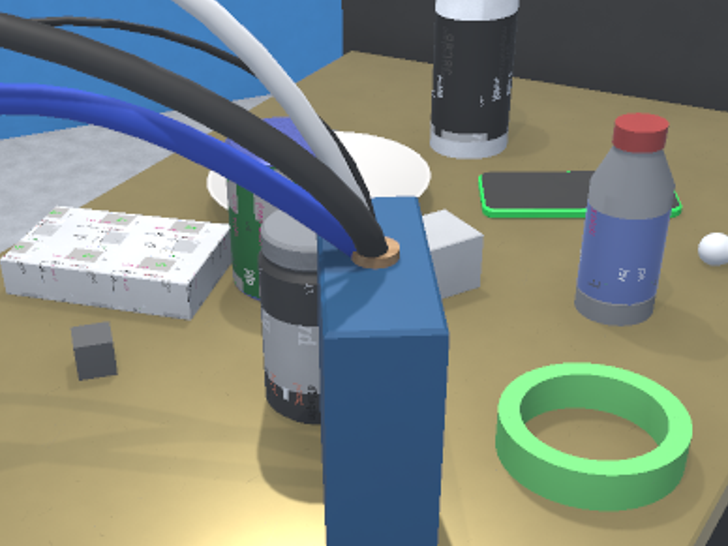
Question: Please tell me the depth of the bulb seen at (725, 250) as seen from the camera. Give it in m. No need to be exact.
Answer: 0.77 metres

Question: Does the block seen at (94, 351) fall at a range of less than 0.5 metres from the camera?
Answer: no

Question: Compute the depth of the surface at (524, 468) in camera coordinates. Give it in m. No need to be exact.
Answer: 0.58 metres

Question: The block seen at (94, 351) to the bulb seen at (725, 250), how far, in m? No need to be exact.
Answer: 0.43 metres

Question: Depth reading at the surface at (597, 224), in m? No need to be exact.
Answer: 0.70 metres

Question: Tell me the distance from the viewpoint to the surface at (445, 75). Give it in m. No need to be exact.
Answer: 0.92 metres

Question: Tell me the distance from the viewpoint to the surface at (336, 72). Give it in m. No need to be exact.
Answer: 1.14 metres

